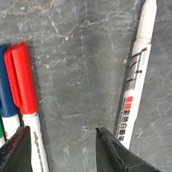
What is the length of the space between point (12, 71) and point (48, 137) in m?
0.052

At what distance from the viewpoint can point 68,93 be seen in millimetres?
182

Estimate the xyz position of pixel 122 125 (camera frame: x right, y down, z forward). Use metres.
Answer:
(0.022, 0.025, 0.182)

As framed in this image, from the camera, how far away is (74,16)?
6.73 inches

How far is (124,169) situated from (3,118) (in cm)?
10.1

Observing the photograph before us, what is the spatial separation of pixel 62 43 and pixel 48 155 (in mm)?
74

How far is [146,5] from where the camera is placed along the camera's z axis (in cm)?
16.9

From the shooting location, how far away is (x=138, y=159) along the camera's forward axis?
0.104 m

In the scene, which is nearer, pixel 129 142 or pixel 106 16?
pixel 106 16

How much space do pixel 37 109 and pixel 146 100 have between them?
69 millimetres

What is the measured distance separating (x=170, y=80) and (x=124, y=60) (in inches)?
1.28

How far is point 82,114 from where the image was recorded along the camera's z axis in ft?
0.613

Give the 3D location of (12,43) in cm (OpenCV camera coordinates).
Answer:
(-4.3, -2.5, 17.1)

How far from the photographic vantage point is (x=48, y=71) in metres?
0.177

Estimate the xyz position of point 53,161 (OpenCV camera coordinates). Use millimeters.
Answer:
(-22, 51, 193)

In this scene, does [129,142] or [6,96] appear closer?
[6,96]

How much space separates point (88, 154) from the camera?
19.4cm

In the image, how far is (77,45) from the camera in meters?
0.175

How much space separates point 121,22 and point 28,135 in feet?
0.286

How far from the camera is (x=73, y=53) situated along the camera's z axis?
176 millimetres
